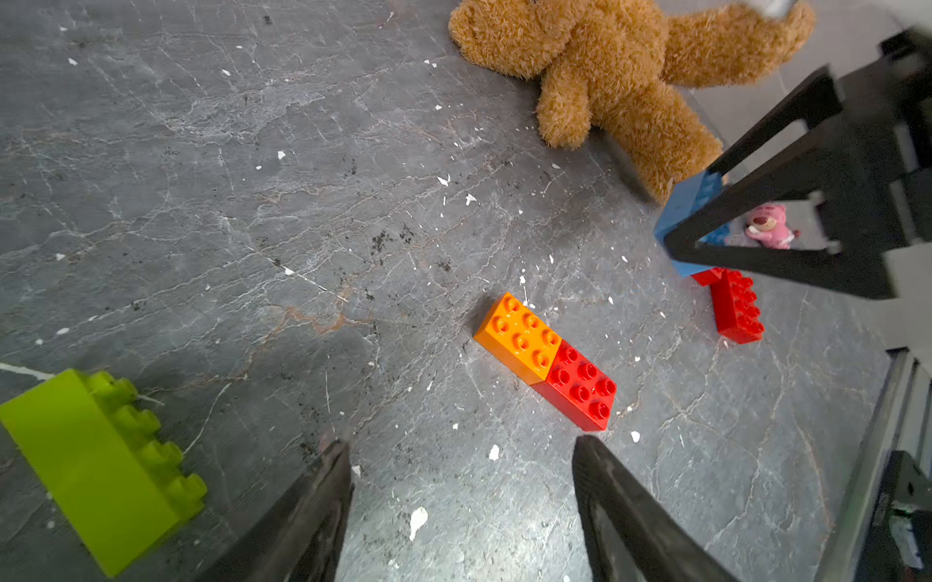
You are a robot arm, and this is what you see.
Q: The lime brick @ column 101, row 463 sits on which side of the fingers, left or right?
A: left
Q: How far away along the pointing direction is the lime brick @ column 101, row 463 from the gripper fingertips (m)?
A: 0.010 m
